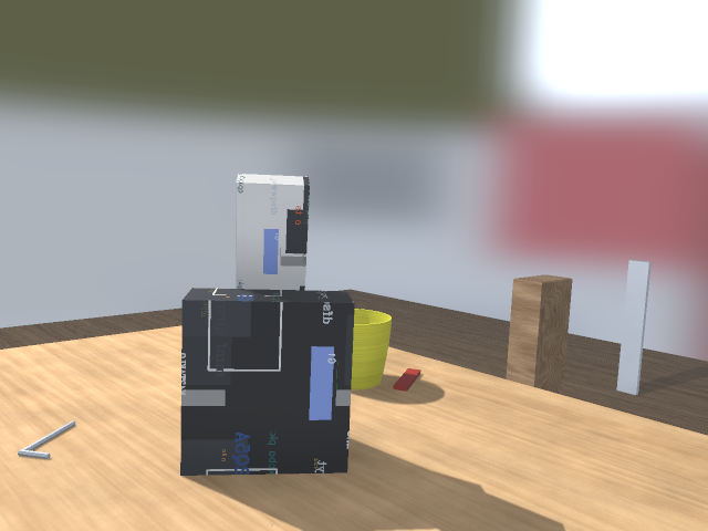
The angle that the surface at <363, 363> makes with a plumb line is 8 deg.
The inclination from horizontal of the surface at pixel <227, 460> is 90 deg.
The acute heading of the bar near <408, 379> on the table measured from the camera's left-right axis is 72 deg.
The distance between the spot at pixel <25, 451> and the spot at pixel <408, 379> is 32.3 centimetres.
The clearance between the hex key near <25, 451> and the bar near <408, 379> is 26.5 centimetres.
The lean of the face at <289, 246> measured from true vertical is 15 deg.
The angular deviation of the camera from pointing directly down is 83 deg.
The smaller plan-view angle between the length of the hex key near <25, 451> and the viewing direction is 10 deg.
